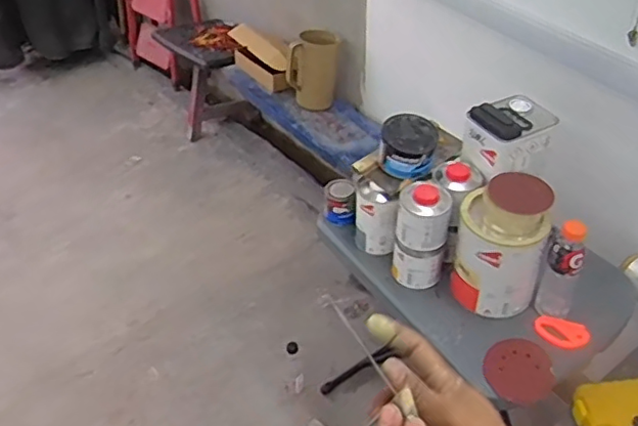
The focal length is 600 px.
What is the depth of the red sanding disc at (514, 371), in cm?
104.9
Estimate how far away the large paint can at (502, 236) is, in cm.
113.8
